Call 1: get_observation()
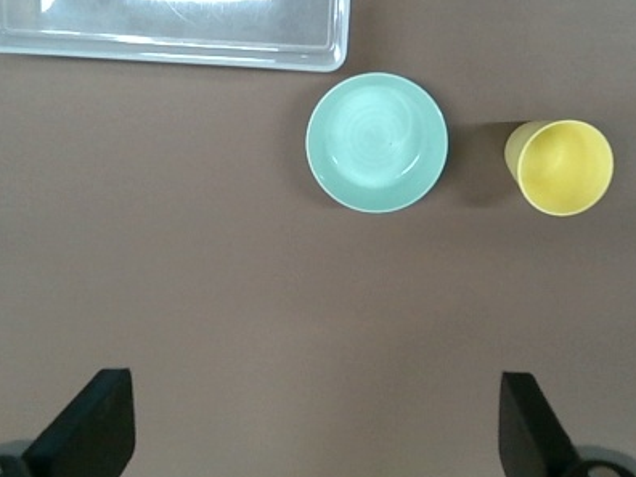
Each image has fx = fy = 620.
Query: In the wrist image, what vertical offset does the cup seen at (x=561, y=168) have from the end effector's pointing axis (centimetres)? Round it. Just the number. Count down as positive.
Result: -3
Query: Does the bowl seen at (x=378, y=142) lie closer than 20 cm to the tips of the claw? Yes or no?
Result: no
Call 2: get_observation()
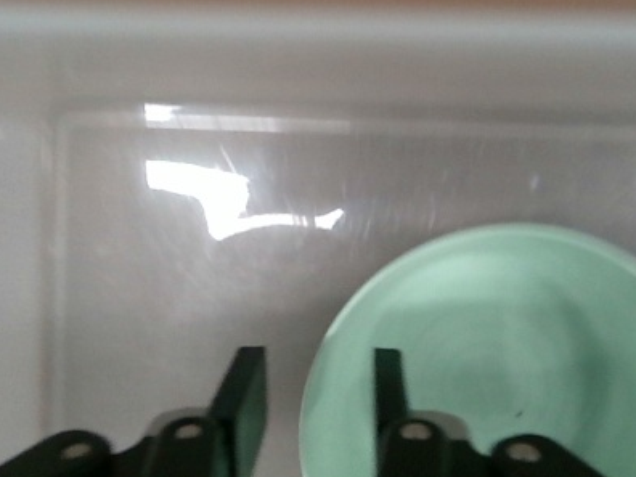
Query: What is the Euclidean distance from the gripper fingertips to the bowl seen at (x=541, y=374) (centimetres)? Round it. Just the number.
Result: 10
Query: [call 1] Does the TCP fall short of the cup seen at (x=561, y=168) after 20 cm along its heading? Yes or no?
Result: yes
